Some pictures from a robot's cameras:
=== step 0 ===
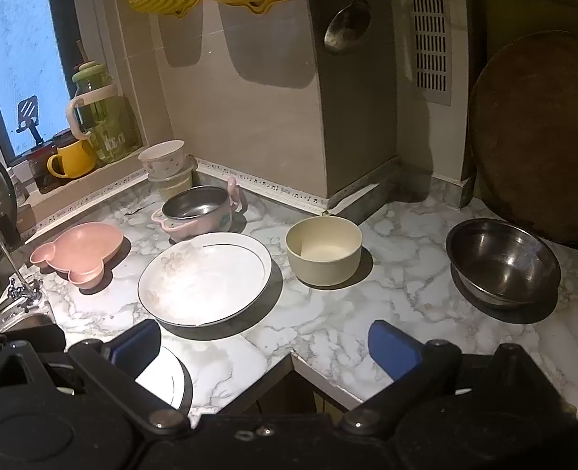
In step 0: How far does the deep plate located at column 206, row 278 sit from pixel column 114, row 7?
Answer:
64.9 centimeters.
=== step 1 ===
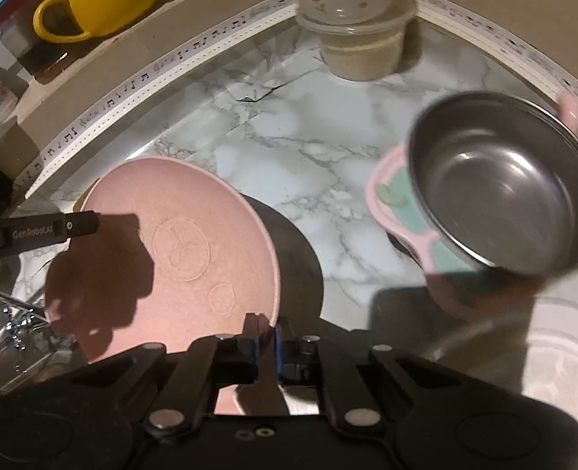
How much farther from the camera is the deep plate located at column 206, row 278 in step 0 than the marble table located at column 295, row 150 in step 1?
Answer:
21.9 centimeters.
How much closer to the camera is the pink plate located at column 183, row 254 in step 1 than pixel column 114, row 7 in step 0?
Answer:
36.6 centimeters.
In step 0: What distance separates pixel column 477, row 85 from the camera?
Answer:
45.8 centimeters.
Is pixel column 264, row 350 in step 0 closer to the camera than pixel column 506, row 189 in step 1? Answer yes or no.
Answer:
No.
